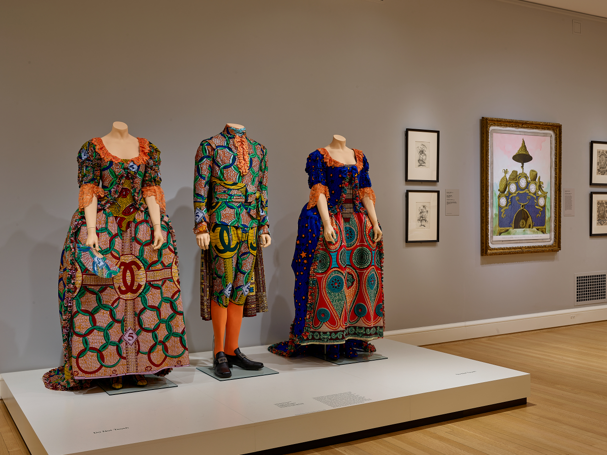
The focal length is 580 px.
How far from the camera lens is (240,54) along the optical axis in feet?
15.1

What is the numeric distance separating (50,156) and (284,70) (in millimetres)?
1963

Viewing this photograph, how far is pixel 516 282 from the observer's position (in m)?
6.03

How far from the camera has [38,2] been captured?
155 inches

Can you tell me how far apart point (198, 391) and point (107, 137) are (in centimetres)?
158

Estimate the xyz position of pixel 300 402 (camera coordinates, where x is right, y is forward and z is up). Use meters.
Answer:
(-0.02, 3.13, -0.94)

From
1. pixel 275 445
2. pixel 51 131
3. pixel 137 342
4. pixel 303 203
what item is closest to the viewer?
pixel 275 445

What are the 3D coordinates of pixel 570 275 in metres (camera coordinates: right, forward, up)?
(2.93, 6.40, -0.53)

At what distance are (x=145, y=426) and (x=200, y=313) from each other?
1.41 meters

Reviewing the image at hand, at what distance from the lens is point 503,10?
19.3ft

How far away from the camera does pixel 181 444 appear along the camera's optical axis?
8.59ft

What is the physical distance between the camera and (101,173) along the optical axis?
11.0ft

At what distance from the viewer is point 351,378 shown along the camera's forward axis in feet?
12.0

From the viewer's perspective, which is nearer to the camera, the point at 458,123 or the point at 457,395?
the point at 457,395

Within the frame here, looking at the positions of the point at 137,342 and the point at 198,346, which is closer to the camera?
the point at 137,342

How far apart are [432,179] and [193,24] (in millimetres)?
2556

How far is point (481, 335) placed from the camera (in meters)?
5.75

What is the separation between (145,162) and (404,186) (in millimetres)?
2662

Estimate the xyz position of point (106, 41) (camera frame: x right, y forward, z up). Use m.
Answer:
(-1.40, 4.14, 1.33)

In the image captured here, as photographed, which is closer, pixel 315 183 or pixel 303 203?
pixel 315 183

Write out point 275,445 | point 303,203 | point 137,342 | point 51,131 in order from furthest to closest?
point 303,203 > point 51,131 > point 137,342 > point 275,445

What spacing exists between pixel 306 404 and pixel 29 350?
2060mm

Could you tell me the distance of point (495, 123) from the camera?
581 cm
